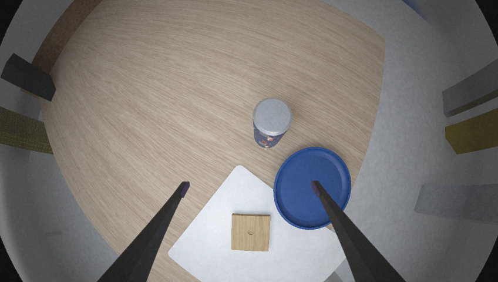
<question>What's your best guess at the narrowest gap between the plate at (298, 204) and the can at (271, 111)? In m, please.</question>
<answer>0.035 m</answer>
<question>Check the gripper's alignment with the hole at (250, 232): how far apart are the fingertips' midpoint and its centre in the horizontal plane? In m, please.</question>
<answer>0.116 m</answer>
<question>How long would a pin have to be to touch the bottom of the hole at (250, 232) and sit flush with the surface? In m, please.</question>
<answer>0.003 m</answer>
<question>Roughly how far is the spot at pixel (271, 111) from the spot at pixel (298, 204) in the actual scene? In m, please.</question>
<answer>0.205 m</answer>
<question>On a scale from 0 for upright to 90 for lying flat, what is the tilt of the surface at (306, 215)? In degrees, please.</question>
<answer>90°</answer>
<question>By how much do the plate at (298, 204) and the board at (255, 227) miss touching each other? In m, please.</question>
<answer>0.018 m</answer>
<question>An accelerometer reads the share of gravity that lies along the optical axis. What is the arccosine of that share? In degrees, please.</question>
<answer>10°</answer>
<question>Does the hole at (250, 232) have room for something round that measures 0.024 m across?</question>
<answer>No</answer>
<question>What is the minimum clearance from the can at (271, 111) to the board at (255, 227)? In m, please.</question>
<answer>0.136 m</answer>
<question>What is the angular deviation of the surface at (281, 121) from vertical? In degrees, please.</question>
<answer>90°</answer>
